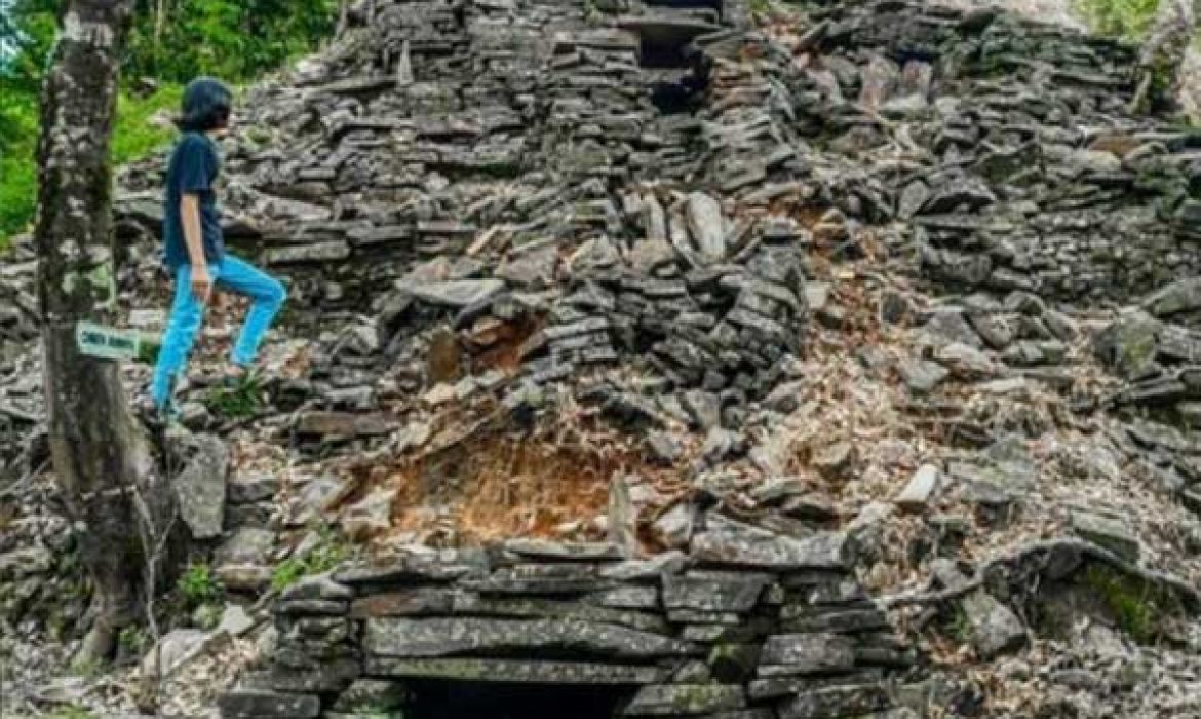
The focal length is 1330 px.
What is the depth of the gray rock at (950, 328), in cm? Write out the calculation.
Opposite edges: (925, 322), (982, 343)
Physical span ≈ 39.2 cm
Apparent span = sqrt((982 - 925)^2 + (343 - 322)^2) = 61 px
Distance = focal length * physical span / apparent span = 1330 * 39.2 / 61 = 854.7 cm
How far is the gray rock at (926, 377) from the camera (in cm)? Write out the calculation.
Opposite edges: (897, 368), (949, 374)
Physical span ≈ 31.4 cm
Apparent span = sqrt((949 - 897)^2 + (374 - 368)^2) = 52 px
Distance = focal length * physical span / apparent span = 1330 * 31.4 / 52 = 803.1 cm
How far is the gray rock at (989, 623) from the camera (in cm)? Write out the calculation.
Opposite edges: (977, 591), (1005, 650)
Physical span ≈ 28.9 cm
Apparent span = sqrt((1005 - 977)^2 + (650 - 591)^2) = 65 px
Distance = focal length * physical span / apparent span = 1330 * 28.9 / 65 = 591.3 cm
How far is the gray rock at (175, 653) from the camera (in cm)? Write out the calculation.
Opposite edges: (143, 673), (200, 629)
Physical span ≈ 33.3 cm
Apparent span = sqrt((200 - 143)^2 + (673 - 629)^2) = 72 px
Distance = focal length * physical span / apparent span = 1330 * 33.3 / 72 = 615.1 cm
